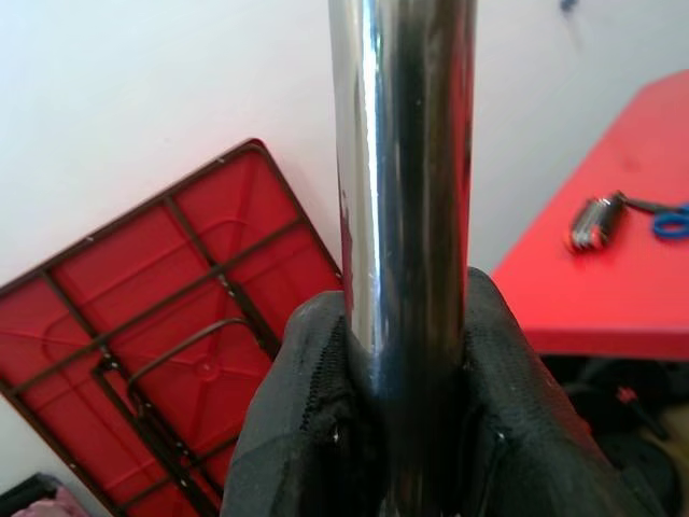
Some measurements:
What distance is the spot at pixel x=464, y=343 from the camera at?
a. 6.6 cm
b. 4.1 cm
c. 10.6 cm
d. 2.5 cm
a
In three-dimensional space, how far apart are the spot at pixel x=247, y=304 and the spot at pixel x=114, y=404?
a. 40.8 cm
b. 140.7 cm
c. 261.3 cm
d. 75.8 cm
a
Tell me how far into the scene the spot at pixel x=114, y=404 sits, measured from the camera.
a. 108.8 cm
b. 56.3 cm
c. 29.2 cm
a
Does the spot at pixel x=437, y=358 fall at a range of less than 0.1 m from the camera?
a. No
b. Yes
b
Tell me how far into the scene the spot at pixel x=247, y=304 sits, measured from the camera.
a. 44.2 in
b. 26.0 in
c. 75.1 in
a
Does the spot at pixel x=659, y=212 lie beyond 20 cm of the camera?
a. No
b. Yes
b
